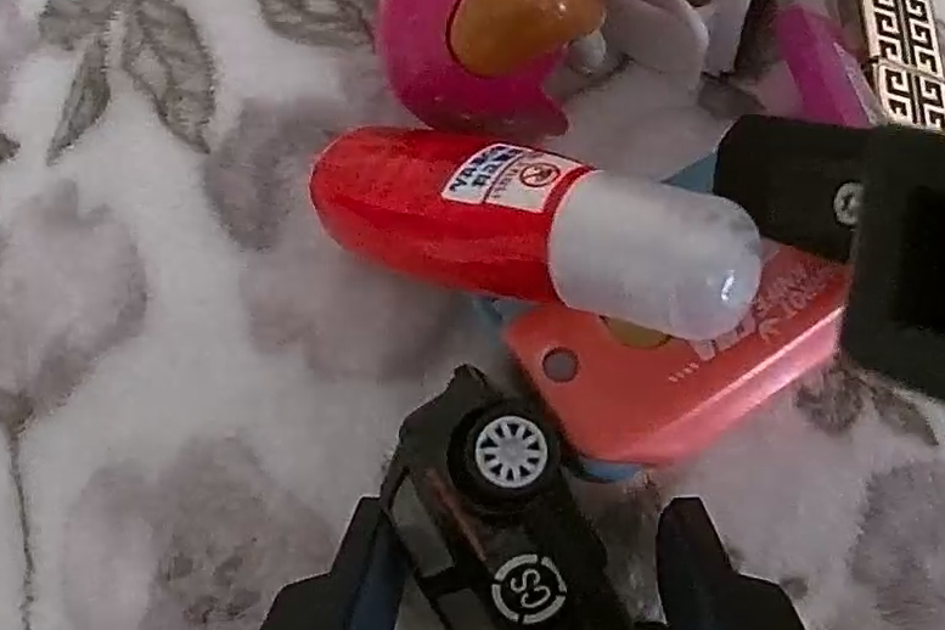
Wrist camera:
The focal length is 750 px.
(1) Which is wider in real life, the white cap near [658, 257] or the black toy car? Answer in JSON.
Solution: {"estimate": "black toy car"}
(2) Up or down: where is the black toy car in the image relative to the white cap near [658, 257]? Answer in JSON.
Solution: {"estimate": "down"}
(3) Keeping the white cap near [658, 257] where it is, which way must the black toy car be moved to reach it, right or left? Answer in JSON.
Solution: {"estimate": "right"}
